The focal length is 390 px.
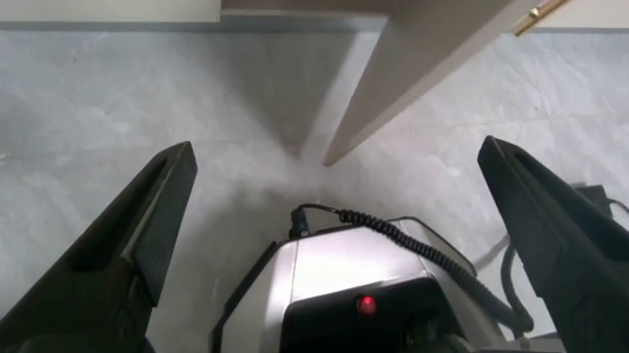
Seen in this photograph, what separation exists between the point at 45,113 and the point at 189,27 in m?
0.345

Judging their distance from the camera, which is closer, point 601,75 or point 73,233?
point 73,233

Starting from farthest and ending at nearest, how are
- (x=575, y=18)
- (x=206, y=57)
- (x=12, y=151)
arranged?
(x=575, y=18) > (x=206, y=57) > (x=12, y=151)

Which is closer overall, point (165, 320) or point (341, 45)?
point (165, 320)

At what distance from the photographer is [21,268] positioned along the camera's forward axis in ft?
2.294

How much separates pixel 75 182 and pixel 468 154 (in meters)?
0.912

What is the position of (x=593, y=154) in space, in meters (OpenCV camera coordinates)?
(0.821, -0.064, 1.131)

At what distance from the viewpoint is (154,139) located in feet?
2.663

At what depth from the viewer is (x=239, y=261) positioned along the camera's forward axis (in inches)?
31.55

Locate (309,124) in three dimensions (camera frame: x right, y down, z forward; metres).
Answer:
(-0.012, -0.124, 0.908)

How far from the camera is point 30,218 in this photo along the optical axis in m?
0.724

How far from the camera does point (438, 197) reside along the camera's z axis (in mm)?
954

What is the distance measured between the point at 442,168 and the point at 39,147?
0.892m

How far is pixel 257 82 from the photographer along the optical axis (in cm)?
89.5

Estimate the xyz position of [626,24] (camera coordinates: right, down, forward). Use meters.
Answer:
(0.935, -0.458, 1.143)

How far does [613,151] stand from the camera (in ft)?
3.797

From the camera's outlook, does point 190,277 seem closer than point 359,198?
Yes

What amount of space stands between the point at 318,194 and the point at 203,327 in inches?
14.25

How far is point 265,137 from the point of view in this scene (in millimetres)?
873

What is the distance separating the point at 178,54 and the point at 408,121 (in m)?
0.574

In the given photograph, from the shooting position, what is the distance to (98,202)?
2.494ft

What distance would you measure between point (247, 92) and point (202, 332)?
0.521m

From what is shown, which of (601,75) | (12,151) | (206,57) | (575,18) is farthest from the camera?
(601,75)
